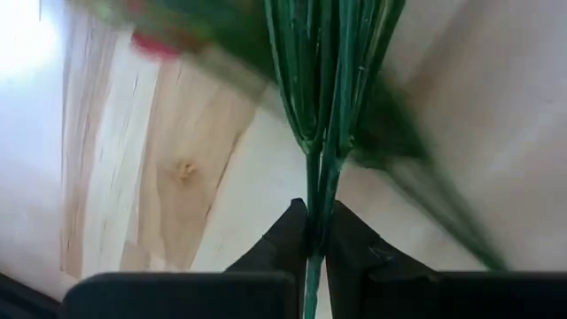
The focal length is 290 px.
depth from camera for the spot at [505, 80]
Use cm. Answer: That's 9.1 cm.
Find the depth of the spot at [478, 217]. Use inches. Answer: About 4.5 in from the camera.
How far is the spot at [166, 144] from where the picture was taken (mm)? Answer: Roughly 131 mm from the viewpoint.
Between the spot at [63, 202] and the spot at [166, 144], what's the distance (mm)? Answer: About 87 mm.
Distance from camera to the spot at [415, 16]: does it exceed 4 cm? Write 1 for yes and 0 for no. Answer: 1
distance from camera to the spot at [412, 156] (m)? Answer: 0.108 m.
